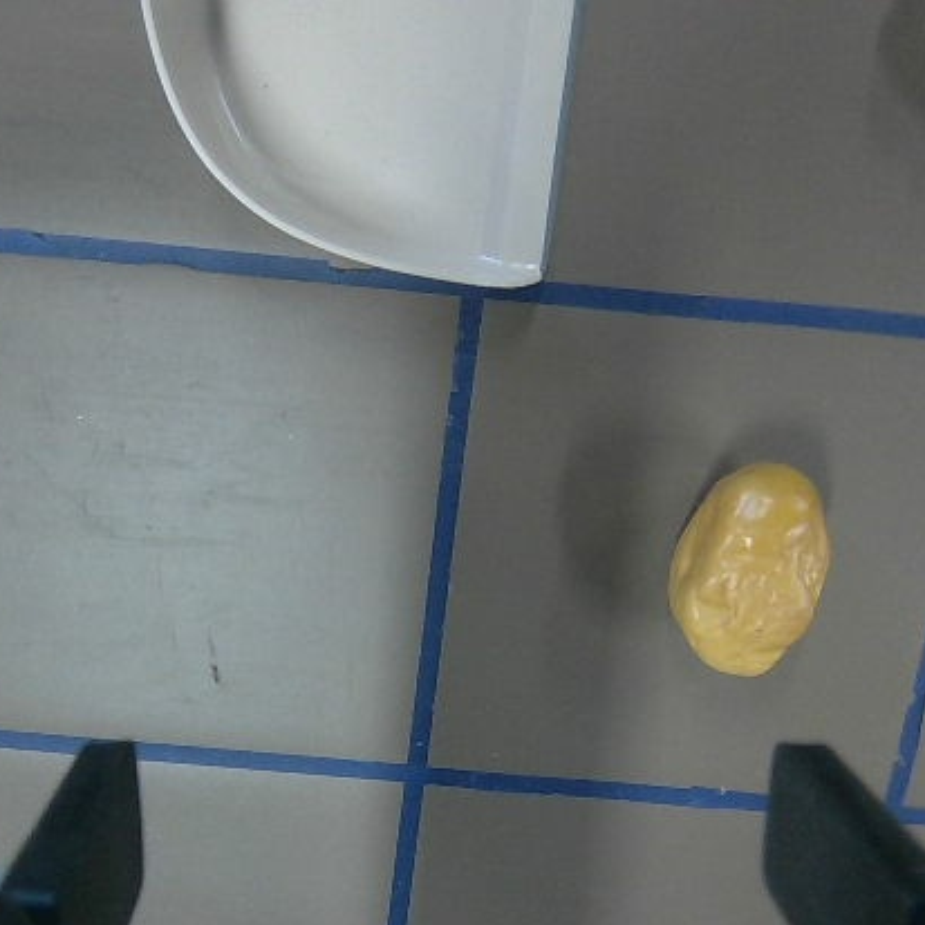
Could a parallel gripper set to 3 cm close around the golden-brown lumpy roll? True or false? false
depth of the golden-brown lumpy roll 44.1 cm
